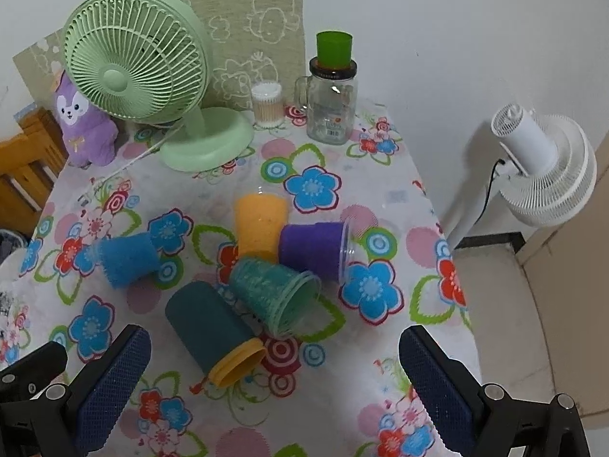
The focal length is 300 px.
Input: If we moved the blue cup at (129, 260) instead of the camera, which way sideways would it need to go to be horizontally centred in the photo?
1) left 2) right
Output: 2) right
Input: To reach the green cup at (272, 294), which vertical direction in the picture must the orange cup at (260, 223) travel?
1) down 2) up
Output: 1) down
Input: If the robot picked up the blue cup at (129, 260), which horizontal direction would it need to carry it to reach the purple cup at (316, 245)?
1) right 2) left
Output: 1) right
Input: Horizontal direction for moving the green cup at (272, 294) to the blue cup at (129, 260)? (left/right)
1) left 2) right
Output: 1) left
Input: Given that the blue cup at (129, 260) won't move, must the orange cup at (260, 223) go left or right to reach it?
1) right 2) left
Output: 2) left
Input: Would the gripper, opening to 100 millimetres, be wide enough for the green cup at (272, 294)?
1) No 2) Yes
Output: 2) Yes
